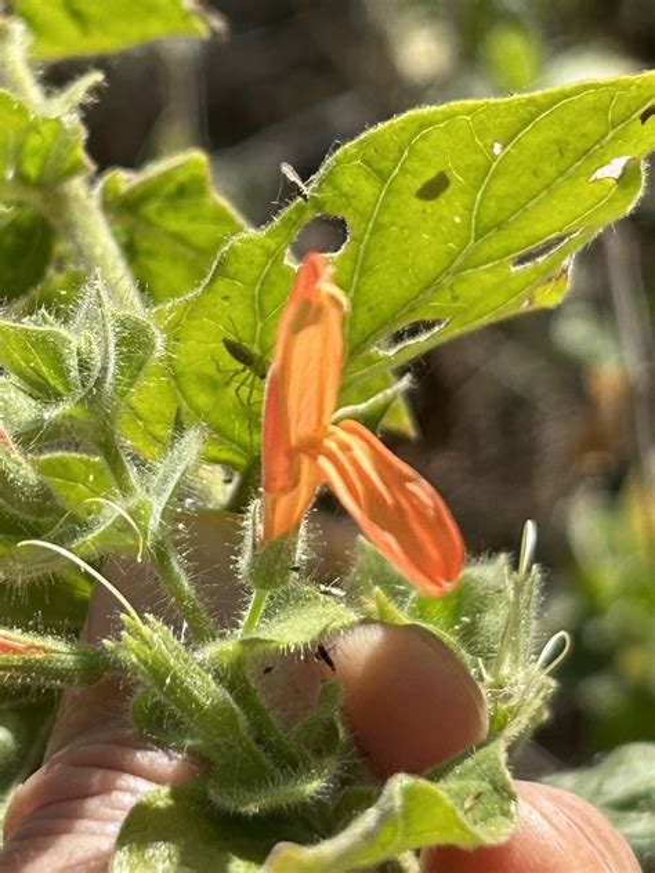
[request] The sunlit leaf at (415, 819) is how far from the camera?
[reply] Approximately 18.2 cm.
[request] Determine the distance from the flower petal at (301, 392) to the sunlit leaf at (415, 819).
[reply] Approximately 4.5 cm.
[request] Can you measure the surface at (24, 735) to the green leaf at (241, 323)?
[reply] Approximately 6.5 cm.
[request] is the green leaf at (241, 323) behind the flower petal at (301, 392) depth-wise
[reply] Yes.
